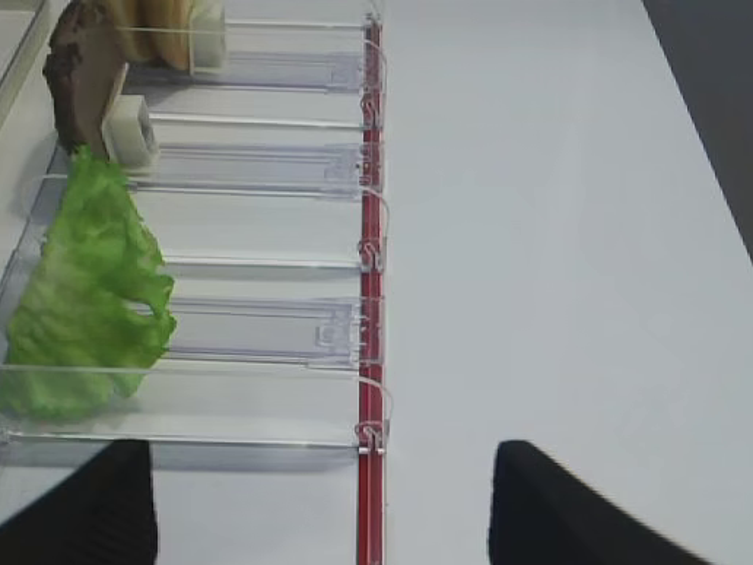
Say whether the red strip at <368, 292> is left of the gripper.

No.

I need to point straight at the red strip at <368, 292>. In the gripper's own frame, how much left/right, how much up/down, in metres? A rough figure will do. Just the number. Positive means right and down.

(0.02, 0.05)

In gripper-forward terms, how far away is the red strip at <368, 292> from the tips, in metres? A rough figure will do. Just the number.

0.24

